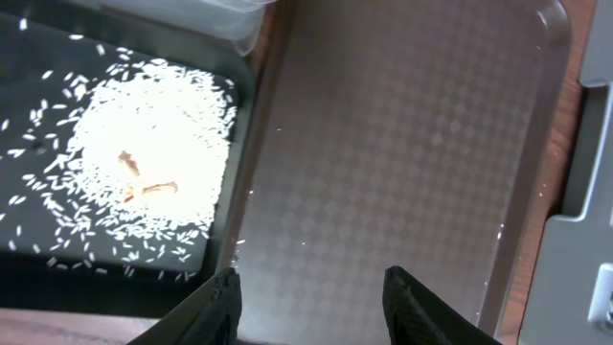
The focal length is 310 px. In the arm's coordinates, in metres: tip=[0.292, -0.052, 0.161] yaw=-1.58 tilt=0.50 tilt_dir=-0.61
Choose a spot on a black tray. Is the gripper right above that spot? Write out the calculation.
Black tray: pixel (39, 287)
Going straight down, the gripper lands at: (246, 204)
Error right in the image ≈ -0.138 m
Error up in the image ≈ -0.050 m
Image right, in the arm's axes = (cos(yaw), sin(yaw)) = (cos(-1.58), sin(-1.58)) = (-0.009, -1.000)
Image up, in the arm's axes = (-sin(yaw), cos(yaw)) = (1.000, -0.009)
Move = error right · image right + error up · image up = -0.138 · (-0.009, -1.000) + (-0.050) · (1.000, -0.009) = (-0.049, 0.138) m
Target = tip + move = (0.292, -0.052) + (-0.049, 0.138) = (0.243, 0.086) m
Distance to move = √((-0.049)² + 0.138²) = 0.146 m
Lined up (within 0.02 m)? 0.146 ≥ 0.02, so no
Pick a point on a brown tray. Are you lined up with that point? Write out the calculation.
Brown tray: pixel (420, 80)
Going straight down, the gripper lands at: (246, 204)
Error right in the image ≈ 0.161 m
Error up in the image ≈ 0.111 m
Image right, in the arm's axes = (cos(yaw), sin(yaw)) = (cos(-1.58), sin(-1.58)) = (-0.009, -1.000)
Image up, in the arm's axes = (-sin(yaw), cos(yaw)) = (1.000, -0.009)
Move = error right · image right + error up · image up = 0.161 · (-0.009, -1.000) + 0.111 · (1.000, -0.009) = (0.110, -0.162) m
Target = tip + move = (0.292, -0.052) + (0.110, -0.162) = (0.402, -0.214) m
Distance to move = √(0.110² + (-0.162)²) = 0.196 m
Lined up (within 0.02 m)? 0.196 ≥ 0.02, so no
